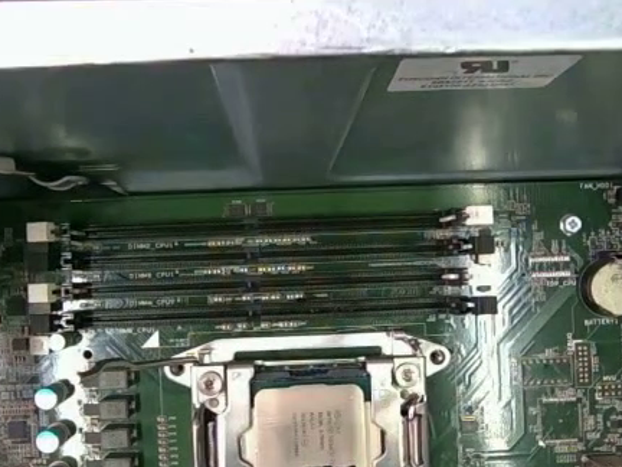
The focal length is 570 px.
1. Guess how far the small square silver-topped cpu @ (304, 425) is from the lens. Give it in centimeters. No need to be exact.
19
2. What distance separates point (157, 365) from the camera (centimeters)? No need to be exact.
20
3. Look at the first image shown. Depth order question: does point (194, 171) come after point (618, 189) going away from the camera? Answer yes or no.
No
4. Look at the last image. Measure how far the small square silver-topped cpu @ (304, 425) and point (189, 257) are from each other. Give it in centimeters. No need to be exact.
7
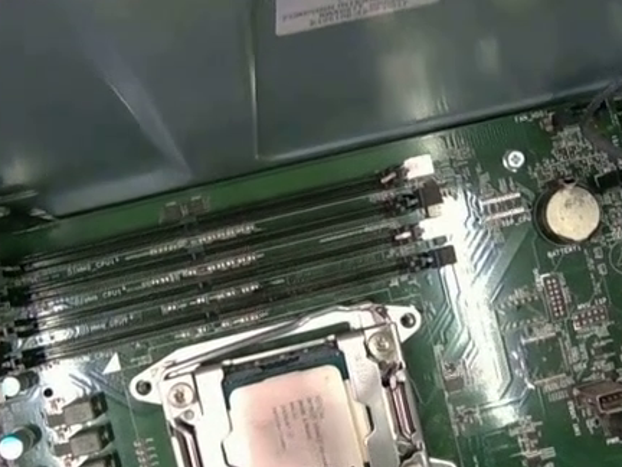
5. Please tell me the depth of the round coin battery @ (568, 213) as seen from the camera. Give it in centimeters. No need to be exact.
20
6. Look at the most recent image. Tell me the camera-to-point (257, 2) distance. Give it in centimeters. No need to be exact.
9
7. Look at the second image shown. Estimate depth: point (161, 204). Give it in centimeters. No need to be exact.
20
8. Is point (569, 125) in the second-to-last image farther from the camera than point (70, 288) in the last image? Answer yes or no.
No
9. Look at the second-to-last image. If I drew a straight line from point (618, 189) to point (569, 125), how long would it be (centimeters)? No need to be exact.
9
